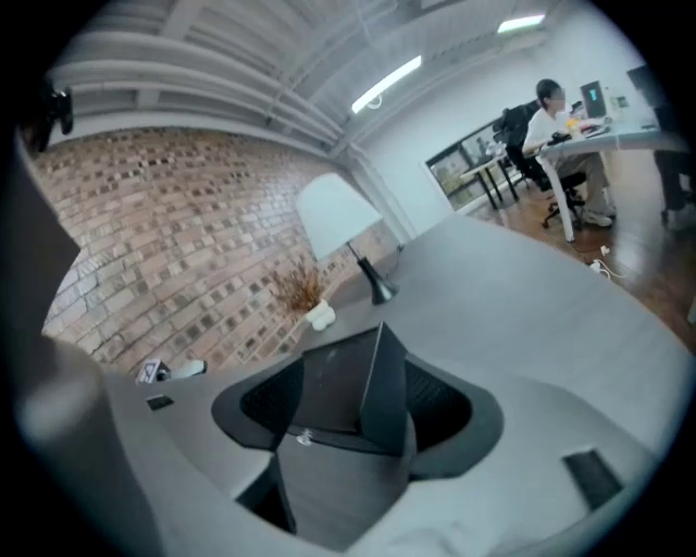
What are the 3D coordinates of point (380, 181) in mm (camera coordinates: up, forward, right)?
(1890, 2970, 618)

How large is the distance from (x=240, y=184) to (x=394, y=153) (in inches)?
117.83

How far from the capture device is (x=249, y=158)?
1044 mm

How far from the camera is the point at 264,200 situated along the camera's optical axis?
100.6cm

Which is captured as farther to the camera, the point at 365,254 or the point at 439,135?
the point at 439,135

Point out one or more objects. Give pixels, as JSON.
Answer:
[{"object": "tray", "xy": [331, 386]}]

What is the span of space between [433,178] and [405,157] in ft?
2.27

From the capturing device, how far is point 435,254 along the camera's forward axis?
0.50 meters

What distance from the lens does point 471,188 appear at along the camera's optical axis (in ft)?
8.87

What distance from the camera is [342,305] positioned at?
0.70m

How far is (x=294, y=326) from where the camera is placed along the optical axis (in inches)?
31.45

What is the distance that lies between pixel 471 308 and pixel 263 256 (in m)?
0.92

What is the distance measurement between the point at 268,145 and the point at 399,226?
9.040 ft

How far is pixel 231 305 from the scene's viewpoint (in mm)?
605

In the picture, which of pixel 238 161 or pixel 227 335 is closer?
pixel 227 335

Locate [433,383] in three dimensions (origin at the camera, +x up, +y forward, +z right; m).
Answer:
(-0.049, 0.062, 0.038)

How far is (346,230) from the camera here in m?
0.36
